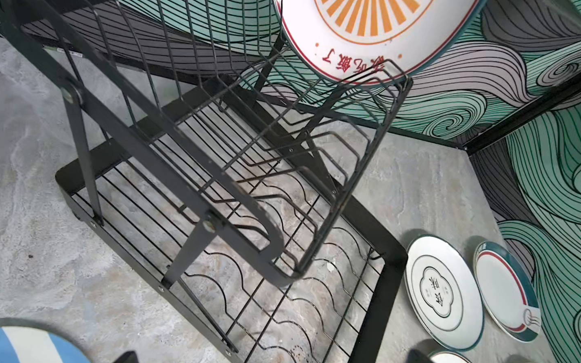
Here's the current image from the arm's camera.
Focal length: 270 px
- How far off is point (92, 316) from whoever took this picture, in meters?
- 0.275 m
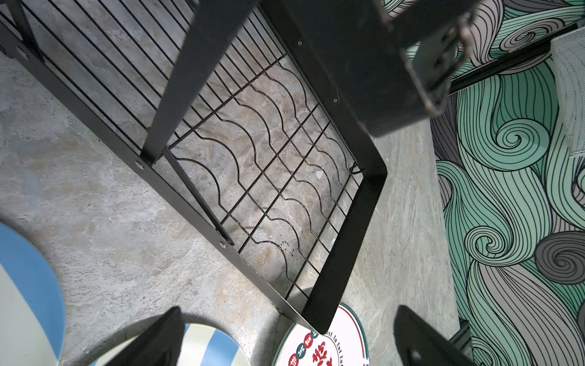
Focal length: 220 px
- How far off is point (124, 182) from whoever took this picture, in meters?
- 0.212 m
